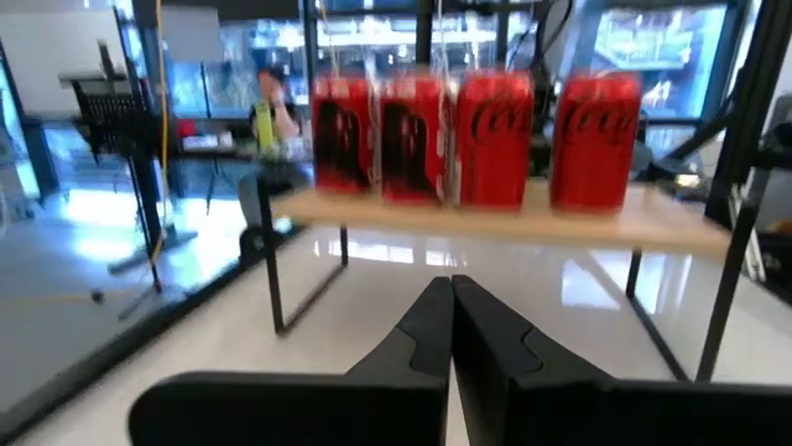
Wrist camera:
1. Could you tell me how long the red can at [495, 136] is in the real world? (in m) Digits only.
0.117
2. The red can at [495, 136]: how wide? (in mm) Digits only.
63
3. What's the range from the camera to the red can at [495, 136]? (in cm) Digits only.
33.9
